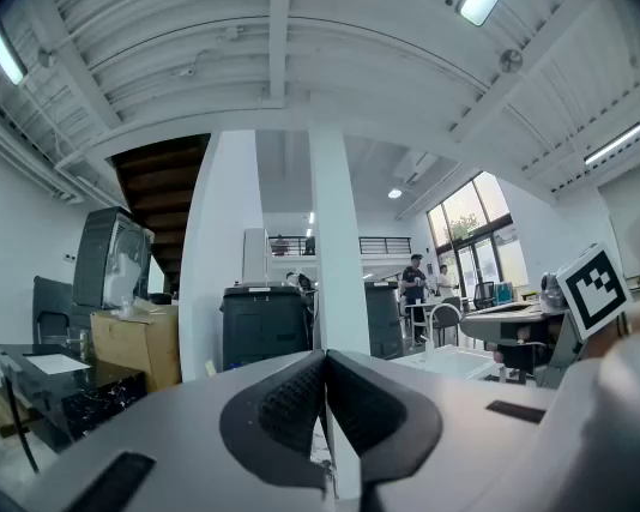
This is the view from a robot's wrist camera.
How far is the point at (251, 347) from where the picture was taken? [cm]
100.6
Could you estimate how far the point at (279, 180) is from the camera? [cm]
490.7
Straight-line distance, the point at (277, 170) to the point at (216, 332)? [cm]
442.1
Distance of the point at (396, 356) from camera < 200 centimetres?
yep
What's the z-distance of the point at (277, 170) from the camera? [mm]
4553
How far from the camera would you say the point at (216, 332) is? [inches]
47.7
